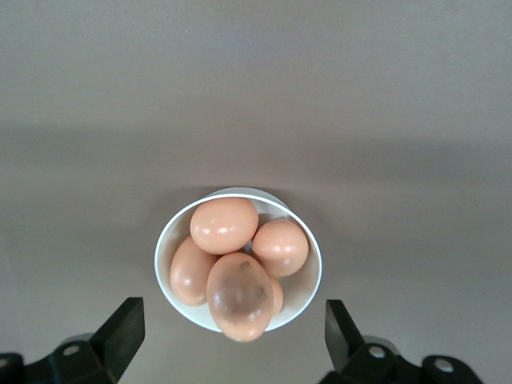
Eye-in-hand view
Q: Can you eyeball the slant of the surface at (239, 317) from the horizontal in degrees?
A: 20°
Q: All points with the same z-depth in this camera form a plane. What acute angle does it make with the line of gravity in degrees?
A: 69°
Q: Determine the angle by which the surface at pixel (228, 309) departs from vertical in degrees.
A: 56°
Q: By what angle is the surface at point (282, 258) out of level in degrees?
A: 9°
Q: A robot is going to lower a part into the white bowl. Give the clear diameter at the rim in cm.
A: 11.2 centimeters
